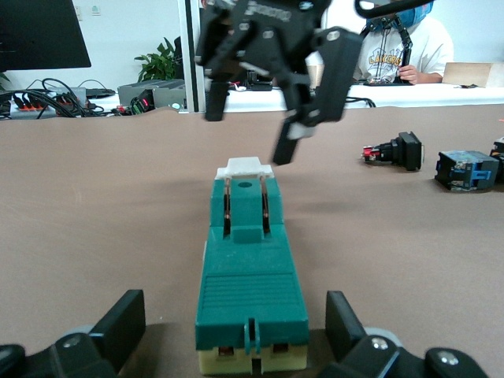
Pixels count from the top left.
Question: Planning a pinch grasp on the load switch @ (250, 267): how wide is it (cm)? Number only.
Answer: 4.3

